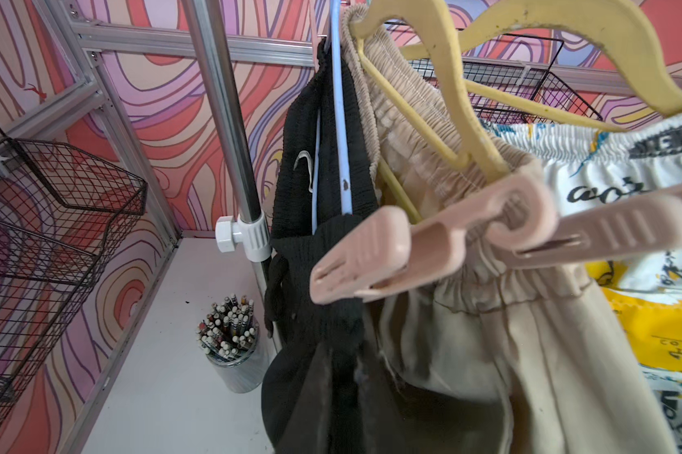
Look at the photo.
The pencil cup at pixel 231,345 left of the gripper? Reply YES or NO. YES
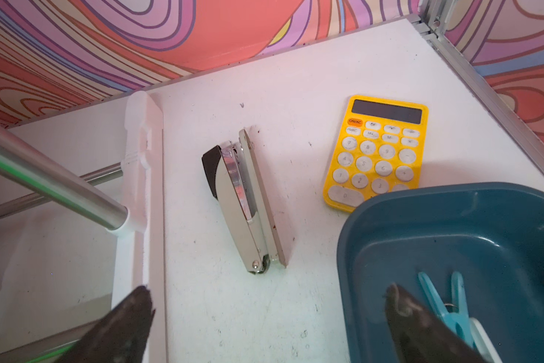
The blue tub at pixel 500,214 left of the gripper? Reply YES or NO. NO
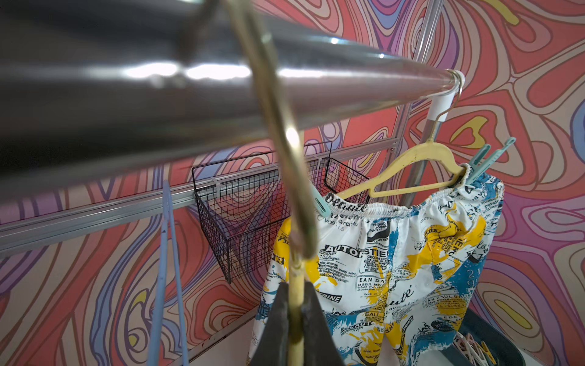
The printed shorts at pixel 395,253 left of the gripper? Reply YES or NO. NO
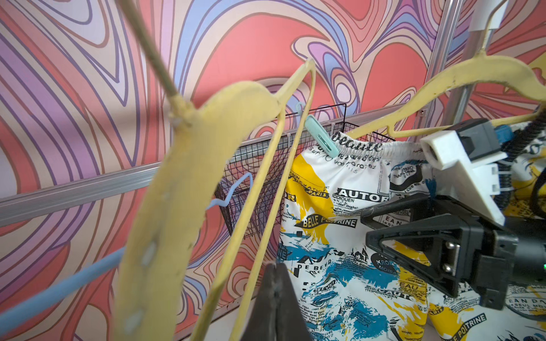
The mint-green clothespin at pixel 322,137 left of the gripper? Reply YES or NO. NO
